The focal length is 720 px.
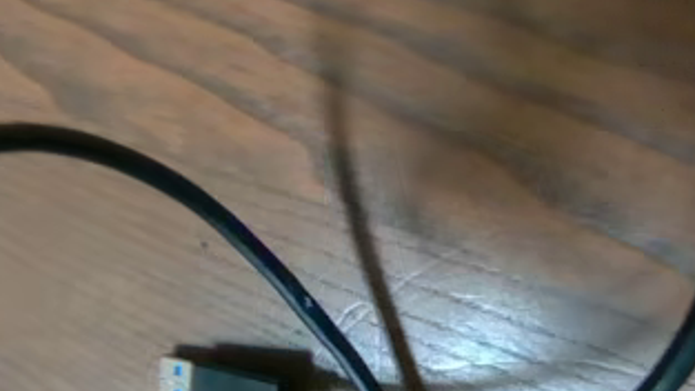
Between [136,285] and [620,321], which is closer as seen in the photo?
[620,321]

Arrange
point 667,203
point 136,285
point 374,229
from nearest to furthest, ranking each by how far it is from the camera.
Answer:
1. point 667,203
2. point 374,229
3. point 136,285

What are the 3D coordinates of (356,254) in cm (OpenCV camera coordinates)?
(0.2, 1.3, 15.9)

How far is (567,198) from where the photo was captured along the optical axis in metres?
0.139

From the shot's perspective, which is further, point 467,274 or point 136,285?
point 136,285

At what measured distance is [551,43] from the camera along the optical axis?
0.454 ft

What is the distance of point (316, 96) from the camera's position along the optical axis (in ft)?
0.525

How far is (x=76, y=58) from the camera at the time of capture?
189 mm

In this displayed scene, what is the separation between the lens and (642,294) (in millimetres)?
135

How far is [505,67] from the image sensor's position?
0.467 feet

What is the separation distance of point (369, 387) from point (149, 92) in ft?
0.295

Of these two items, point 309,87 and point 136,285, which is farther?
point 136,285

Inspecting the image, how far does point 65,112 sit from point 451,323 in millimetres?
117

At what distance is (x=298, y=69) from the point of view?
161 mm

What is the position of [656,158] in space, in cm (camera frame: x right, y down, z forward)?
(5.5, -0.6, 13.2)

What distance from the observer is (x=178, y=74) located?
17.5 centimetres

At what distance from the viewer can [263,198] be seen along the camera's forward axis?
16.8 cm

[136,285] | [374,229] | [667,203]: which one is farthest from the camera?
[136,285]

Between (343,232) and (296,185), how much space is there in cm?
1.5

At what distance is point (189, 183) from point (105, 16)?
49 millimetres

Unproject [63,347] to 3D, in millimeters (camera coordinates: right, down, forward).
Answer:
(-81, 44, 200)

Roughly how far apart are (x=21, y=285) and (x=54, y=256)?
0.017 m

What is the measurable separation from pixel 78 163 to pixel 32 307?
0.155 ft
